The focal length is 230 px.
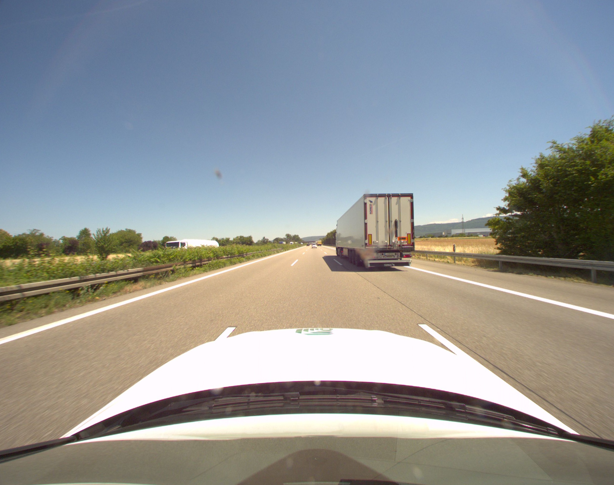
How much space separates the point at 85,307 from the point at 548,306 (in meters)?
11.1

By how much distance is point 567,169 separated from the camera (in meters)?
10.2

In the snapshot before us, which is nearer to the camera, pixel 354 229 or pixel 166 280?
pixel 166 280

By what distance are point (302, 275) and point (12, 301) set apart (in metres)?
8.62

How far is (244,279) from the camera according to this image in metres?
9.96

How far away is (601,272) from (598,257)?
678 mm

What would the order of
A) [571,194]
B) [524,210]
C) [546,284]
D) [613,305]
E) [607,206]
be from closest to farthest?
[613,305] < [546,284] < [607,206] < [571,194] < [524,210]

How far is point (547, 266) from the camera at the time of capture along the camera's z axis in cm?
1194

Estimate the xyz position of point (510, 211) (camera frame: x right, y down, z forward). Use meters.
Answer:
(12.11, -1.79, 13.94)

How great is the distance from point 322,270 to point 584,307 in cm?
928

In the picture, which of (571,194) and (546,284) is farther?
(571,194)

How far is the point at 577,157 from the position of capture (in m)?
10.0

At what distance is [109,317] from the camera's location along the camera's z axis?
4.97 m

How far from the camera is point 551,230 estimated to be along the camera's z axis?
11463mm

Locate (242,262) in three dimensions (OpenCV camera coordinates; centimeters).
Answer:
(-583, 179, 1950)

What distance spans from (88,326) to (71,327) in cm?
28

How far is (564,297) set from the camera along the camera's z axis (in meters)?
6.03

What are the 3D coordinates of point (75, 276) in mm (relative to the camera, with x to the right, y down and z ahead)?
(-6659, 970, 6496)

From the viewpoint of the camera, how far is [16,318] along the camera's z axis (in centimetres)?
478

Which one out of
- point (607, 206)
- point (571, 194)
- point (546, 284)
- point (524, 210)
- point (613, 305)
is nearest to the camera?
point (613, 305)

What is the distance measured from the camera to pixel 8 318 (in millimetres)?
4737

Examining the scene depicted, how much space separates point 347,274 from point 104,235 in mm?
38429

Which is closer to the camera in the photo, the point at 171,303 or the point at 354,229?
the point at 171,303
